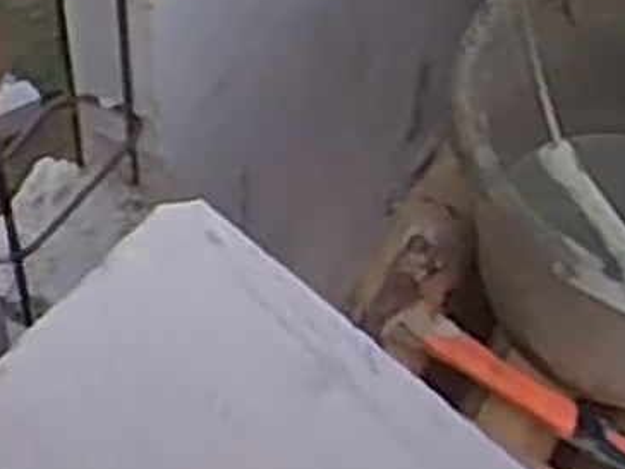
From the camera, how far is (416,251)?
89.2 centimetres

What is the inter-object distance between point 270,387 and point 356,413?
4.8 cm

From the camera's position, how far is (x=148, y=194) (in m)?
1.243

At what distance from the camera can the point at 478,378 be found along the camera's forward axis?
2.810ft

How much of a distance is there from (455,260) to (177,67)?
2.052ft

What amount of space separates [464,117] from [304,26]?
0.699 meters

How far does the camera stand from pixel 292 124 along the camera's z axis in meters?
1.526

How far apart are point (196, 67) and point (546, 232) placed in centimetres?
78.3

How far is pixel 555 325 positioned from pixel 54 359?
0.294m

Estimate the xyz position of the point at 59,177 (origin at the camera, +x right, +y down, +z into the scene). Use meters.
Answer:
(-0.235, -0.052, 1.247)

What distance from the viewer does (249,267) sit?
763 mm

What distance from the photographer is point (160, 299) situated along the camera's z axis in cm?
75.1

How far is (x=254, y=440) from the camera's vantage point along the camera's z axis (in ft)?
2.379

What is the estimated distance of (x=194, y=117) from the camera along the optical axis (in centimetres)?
148.2

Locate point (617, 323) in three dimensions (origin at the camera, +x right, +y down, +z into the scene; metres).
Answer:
(0.163, 0.047, 0.755)

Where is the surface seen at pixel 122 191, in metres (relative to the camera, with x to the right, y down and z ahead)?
(-0.173, -0.039, 1.229)

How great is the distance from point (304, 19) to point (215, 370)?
2.537ft

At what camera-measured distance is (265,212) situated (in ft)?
5.213
